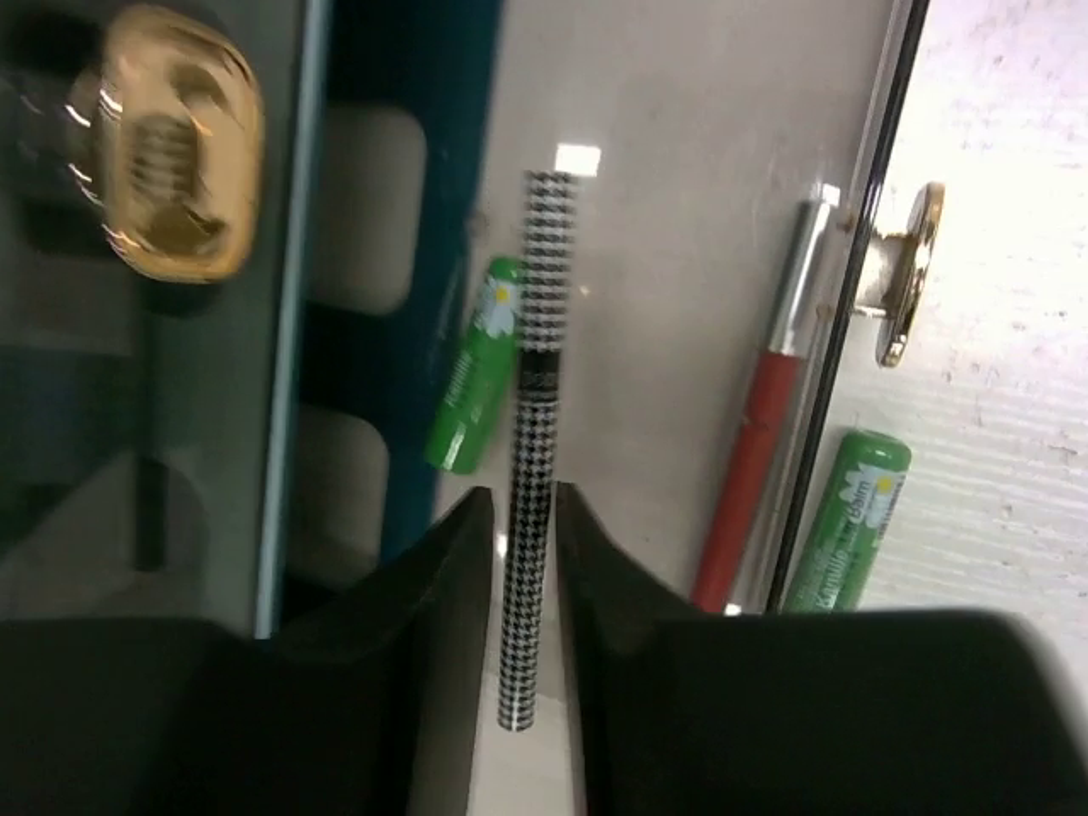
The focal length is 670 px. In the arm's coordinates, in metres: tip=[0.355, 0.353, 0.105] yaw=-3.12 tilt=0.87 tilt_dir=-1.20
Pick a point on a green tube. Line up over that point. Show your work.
Green tube: at (473, 364)
Spot straight below the gripper: (617, 456)
Gap right in the picture ≈ -0.036 m
Gap up in the picture ≈ 0.031 m
Picture right, in the arm's axes = (cos(yaw), sin(yaw)) = (cos(-3.12), sin(-3.12)) = (-1.000, -0.022)
Picture up, in the arm's axes = (-sin(yaw), cos(yaw)) = (0.022, -1.000)
Move = gap right × picture right + gap up × picture up = -0.036 × (-1.000, -0.022) + 0.031 × (0.022, -1.000) = (0.037, -0.030) m
Goal = tip + move = (0.355, 0.353) + (0.037, -0.030) = (0.392, 0.323) m
Length of the move = √(0.037² + (-0.030)²) = 0.048 m
Lined up to begin with (within 0.02 m)? 0.048 ≥ 0.02, so no
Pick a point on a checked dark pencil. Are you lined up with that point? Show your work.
Checked dark pencil: at (541, 391)
Spot straight below the gripper: (617, 456)
Gap right in the picture ≈ 0.013 m, after correcting for the viewing angle (in raw pixels, the point is left of the landing spot)
Gap up in the picture ≈ 0.025 m
Picture right, in the arm's axes = (cos(yaw), sin(yaw)) = (cos(-3.12), sin(-3.12)) = (-1.000, -0.022)
Picture up, in the arm's axes = (-sin(yaw), cos(yaw)) = (0.022, -1.000)
Move = gap right × picture right + gap up × picture up = 0.013 × (-1.000, -0.022) + 0.025 × (0.022, -1.000) = (-0.012, -0.025) m
Goal = tip + move = (0.355, 0.353) + (-0.012, -0.025) = (0.343, 0.328) m
Length of the move = √((-0.012)² + (-0.025)²) = 0.028 m
Lined up (within 0.02 m)? 0.028 ≥ 0.02, so no
